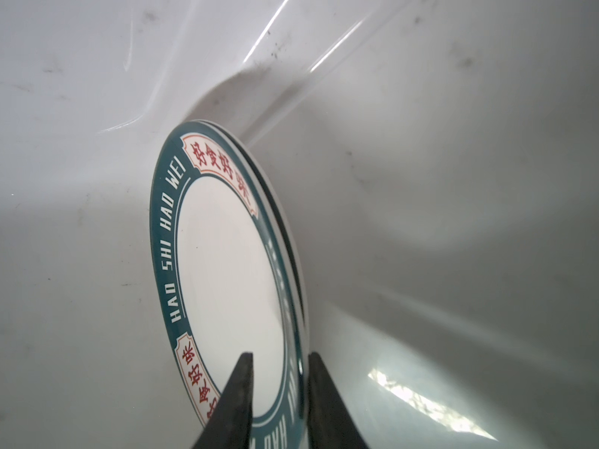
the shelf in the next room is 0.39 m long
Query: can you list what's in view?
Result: there's a plate, a shiny white basin and two dark gripper fingertips.
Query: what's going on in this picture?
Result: a gripper's dark fingertips are at the rim of a white plate with a green patterned border, which is tilted in a glossy white basin.
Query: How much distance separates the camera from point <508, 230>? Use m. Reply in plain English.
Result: Roughly 0.069 meters from the viewpoint.
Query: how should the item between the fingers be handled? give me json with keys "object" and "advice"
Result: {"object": "plate", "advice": "pinch it gently by the rim, keep the grip steady, and avoid knocking it against the hard surface around it"}
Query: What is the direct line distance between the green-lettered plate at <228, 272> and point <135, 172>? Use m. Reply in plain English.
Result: 0.127 meters
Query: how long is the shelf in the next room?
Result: it's 0.39 m long.
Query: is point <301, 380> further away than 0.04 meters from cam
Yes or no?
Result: Yes.
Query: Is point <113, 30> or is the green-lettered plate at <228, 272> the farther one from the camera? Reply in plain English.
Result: The green-lettered plate at <228, 272> is deeper.
